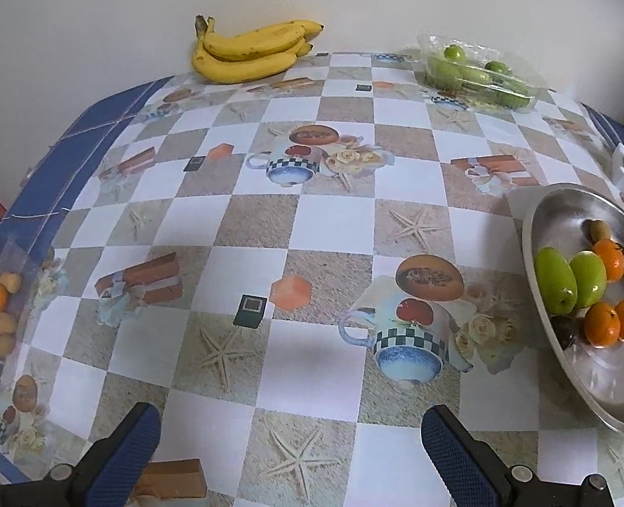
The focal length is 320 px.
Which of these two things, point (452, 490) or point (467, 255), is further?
point (467, 255)

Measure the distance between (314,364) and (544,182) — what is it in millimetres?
316

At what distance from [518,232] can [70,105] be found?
942 millimetres

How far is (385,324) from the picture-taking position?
20.9 centimetres

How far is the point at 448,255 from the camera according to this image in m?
0.24

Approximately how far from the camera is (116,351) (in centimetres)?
21.6

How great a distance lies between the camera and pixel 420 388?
0.18 m

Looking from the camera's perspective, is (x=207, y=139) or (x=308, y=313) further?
(x=207, y=139)

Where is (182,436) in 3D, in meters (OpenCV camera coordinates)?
(-0.088, 0.121, 0.175)

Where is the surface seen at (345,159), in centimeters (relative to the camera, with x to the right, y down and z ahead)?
(3.4, -9.5, 30.8)

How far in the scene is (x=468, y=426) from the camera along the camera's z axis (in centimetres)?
16.3

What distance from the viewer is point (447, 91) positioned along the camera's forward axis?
1.274 feet

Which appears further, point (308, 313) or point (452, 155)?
point (452, 155)

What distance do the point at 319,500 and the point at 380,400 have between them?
2.93 inches

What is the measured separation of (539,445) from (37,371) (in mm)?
440

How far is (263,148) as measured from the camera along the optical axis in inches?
13.11

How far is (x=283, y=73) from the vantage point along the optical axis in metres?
0.46

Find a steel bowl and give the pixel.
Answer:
[618, 393]
